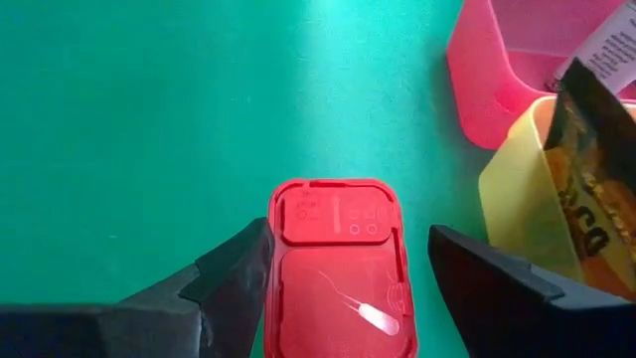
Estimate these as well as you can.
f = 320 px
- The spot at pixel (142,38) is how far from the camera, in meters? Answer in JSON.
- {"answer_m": 0.237}
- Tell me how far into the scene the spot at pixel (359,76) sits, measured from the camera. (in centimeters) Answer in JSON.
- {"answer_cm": 24.4}
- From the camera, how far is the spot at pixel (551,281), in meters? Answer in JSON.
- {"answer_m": 0.066}
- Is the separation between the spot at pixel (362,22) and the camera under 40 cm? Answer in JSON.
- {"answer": true}
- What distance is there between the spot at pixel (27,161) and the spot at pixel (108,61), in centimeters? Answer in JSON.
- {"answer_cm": 8.5}
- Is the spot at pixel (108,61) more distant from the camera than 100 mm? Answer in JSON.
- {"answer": true}
